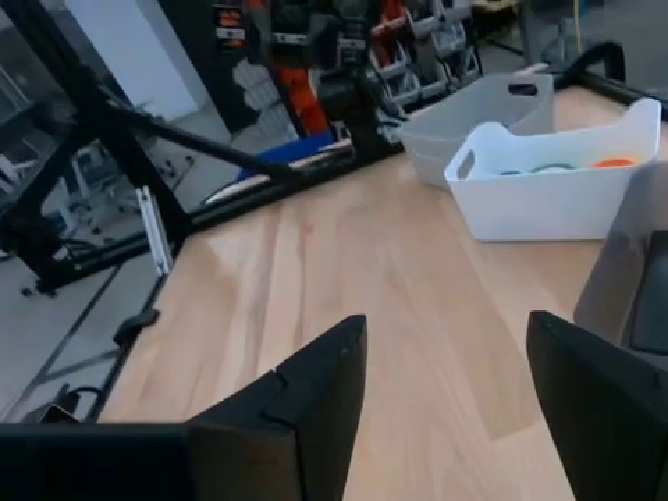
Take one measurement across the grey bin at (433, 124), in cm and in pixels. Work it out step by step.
Actual span: about 21.3 cm
Edges: (411, 161), (552, 85)
Span in pixels = sqrt((552 - 411)^2 + (161 - 85)^2) = 160 px
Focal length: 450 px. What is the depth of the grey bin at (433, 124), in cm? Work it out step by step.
Distance from the camera = focal length * actual span / span in pixels = 450 * 21.3 / 160 = 59.9 cm
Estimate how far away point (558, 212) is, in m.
0.419
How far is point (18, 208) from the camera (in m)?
0.719
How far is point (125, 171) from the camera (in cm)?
70.1
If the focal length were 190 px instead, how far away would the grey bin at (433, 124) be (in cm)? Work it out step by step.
Distance from the camera = focal length * actual span / span in pixels = 190 * 21.3 / 160 = 25.3 cm
